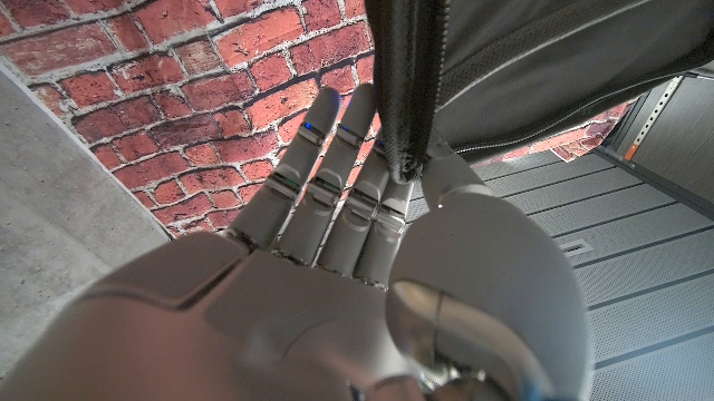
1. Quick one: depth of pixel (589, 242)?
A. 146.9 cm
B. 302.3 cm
A
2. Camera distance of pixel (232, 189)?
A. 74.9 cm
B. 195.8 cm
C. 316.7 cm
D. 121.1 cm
A
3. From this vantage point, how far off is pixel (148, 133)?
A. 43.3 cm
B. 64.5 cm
B
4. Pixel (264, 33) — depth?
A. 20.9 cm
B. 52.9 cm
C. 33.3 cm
B
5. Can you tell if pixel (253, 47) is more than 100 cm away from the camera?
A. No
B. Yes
A
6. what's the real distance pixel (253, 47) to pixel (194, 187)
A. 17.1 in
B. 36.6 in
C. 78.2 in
A
